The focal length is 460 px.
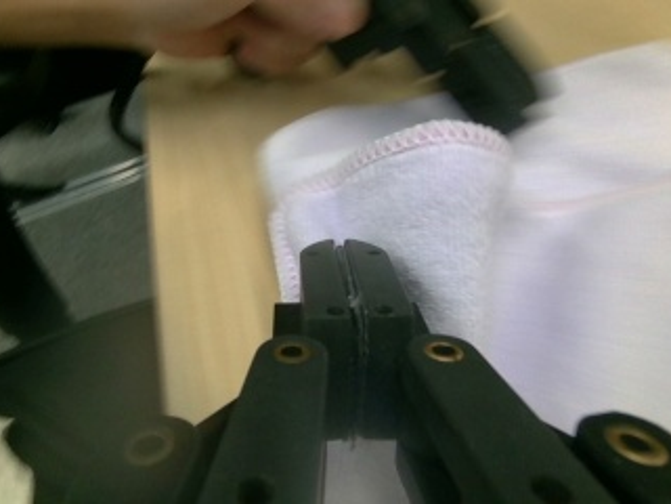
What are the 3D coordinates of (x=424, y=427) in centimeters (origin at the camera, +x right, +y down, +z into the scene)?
(1.3, 2.5, 6.7)

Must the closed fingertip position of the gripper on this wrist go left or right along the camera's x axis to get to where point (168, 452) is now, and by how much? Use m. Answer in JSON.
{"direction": "left", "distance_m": 0.020}

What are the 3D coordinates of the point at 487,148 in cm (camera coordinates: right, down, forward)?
(4.1, -2.8, 12.8)

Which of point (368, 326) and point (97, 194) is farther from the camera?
point (97, 194)

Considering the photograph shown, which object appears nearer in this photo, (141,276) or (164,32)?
(164,32)

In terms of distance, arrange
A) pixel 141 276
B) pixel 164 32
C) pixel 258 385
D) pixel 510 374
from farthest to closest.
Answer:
pixel 141 276
pixel 164 32
pixel 510 374
pixel 258 385

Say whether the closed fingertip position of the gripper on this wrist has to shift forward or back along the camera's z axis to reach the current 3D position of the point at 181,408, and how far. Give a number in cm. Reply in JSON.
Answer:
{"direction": "forward", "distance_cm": 4.4}

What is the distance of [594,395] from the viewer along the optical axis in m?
0.145

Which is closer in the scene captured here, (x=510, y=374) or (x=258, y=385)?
(x=258, y=385)

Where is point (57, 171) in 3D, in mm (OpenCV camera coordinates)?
(-835, -243, 1297)

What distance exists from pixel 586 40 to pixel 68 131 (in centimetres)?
155.5

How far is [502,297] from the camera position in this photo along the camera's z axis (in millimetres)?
169

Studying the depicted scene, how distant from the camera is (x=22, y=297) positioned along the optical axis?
13.56 inches

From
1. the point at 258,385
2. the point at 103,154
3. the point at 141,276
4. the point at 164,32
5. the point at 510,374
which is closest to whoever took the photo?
the point at 258,385

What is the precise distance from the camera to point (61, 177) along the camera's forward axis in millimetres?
1278

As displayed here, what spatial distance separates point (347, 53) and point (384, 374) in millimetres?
164

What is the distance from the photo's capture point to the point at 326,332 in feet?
0.267

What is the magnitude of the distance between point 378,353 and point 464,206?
5.7cm

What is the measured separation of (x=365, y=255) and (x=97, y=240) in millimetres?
1183

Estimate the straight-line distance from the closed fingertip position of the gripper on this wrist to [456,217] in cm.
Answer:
3.7

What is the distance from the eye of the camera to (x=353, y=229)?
5.49 inches

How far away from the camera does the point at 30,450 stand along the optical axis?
0.702 ft

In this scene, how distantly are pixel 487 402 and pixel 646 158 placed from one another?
184mm

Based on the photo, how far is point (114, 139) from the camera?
4.423 ft

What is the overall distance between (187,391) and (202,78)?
20.4 cm

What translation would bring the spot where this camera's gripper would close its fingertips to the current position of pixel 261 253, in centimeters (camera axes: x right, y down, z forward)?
(-3.2, -0.8, 8.0)

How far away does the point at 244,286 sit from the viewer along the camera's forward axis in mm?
184
